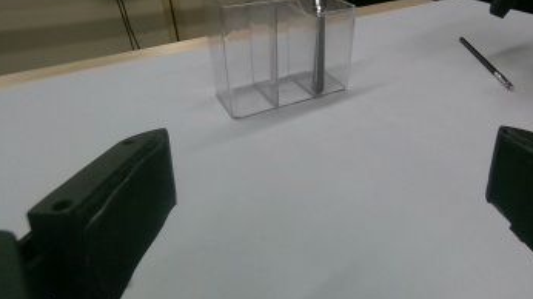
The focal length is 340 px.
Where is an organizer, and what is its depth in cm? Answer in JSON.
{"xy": [262, 20], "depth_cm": 26.3}
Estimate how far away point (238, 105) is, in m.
0.29
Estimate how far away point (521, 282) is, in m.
0.18
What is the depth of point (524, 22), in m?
0.54
